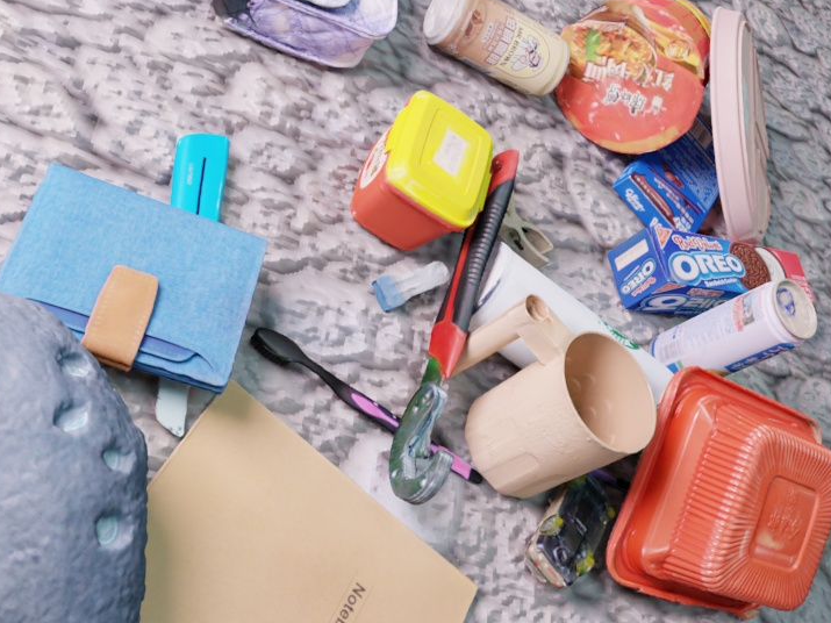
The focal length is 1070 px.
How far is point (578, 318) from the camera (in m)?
0.751
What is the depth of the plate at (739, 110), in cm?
99.5
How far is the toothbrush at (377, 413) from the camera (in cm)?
68.3
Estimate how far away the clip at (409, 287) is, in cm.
74.3
